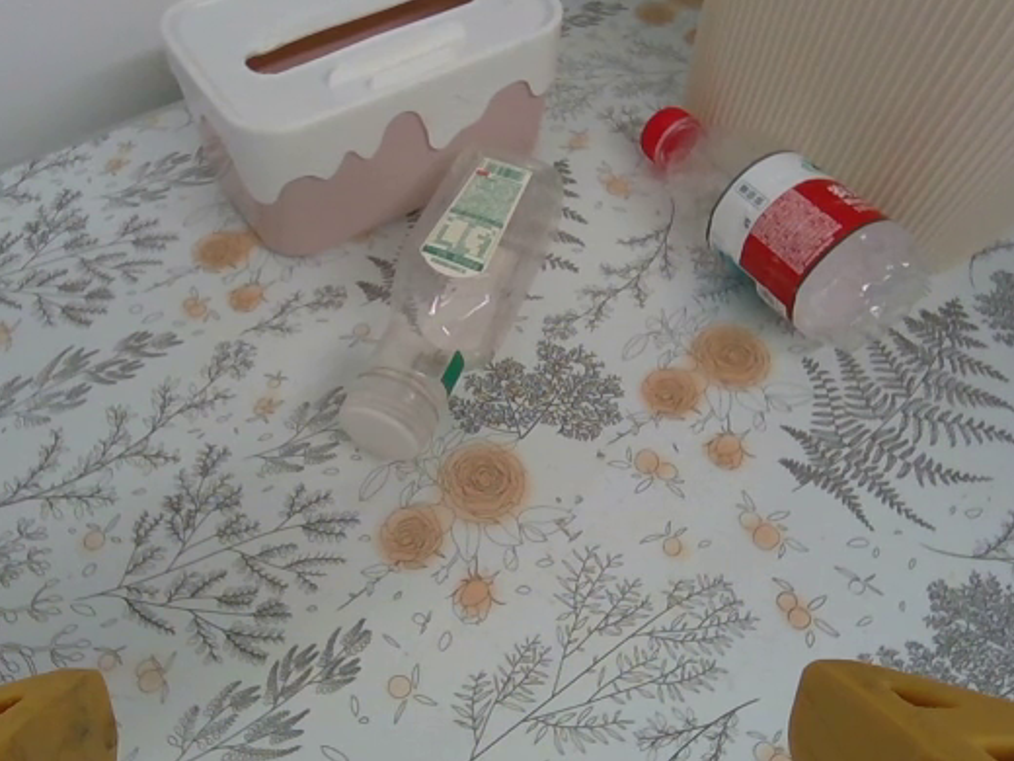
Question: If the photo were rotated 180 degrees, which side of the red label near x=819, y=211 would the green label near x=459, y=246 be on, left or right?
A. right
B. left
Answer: A

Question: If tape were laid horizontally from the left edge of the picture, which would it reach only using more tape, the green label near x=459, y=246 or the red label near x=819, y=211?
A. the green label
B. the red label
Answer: B

